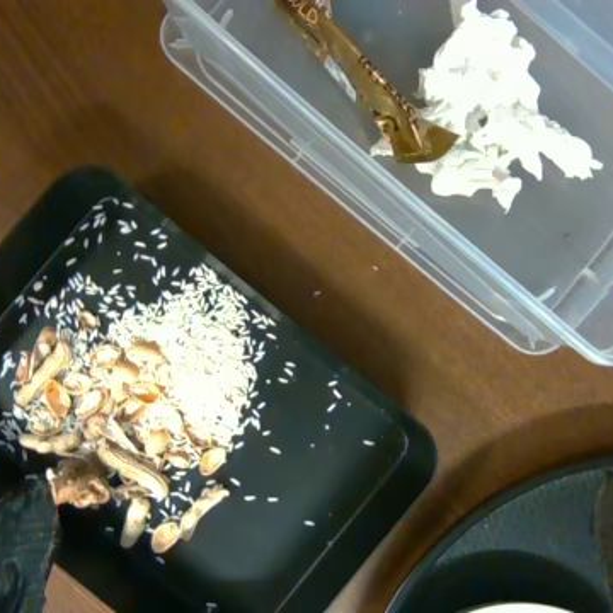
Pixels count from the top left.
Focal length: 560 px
the shallow black tray seen at column 263, row 562 horizontal offset from tool tip (m) = left 0.04
the shallow black tray seen at column 263, row 562 offset from fingertips along pointing direction (m) = 0.17
fingertips to the brown-gold wrapper (m) = 0.26
Wrist-cam up/down from the gripper axis toward the shallow black tray seen at column 263, row 562 = down
